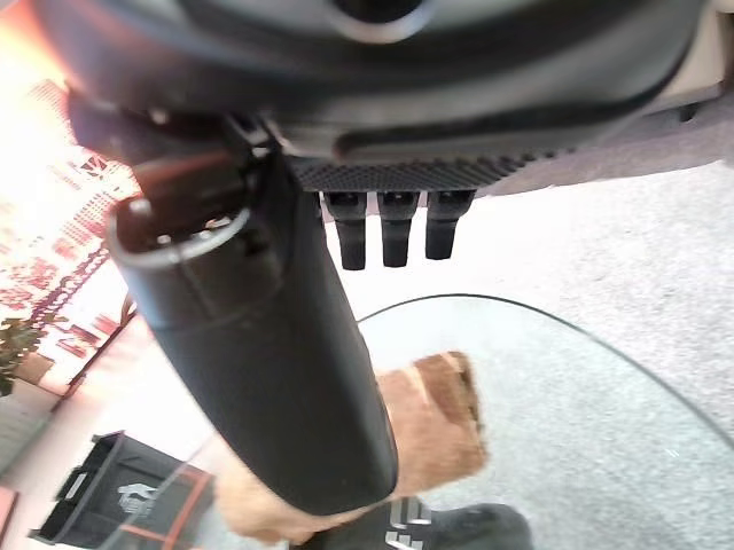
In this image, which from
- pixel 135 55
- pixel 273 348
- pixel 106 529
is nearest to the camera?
pixel 135 55

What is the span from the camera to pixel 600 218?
0.688 meters

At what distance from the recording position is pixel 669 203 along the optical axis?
60.9 centimetres

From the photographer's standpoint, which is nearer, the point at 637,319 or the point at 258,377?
the point at 258,377

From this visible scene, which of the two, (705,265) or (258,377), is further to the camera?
(705,265)

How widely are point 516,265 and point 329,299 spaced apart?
0.766 m

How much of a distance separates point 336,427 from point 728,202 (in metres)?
0.760

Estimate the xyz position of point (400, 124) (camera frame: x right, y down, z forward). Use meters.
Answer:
(0.006, -0.026, 0.056)

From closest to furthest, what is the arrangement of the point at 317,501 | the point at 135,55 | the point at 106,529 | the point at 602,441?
the point at 135,55 < the point at 317,501 < the point at 602,441 < the point at 106,529

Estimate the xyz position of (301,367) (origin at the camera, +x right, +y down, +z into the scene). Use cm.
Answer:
(-1.3, 1.7, 7.0)

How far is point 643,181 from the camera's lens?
672mm

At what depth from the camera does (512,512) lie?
447 mm

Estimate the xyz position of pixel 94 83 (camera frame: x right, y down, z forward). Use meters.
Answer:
(-0.036, -0.026, 0.045)

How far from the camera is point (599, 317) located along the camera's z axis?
1.844 ft

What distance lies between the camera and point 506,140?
0.196ft

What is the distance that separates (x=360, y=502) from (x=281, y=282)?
74mm

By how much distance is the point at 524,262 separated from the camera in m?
0.745

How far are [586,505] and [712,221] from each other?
1.564 ft

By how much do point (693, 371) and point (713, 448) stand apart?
0.325 feet

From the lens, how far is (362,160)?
0.064 m

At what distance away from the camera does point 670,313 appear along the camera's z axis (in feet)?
1.639

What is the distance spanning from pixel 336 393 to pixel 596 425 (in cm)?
52.2

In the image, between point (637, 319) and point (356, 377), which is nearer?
point (356, 377)
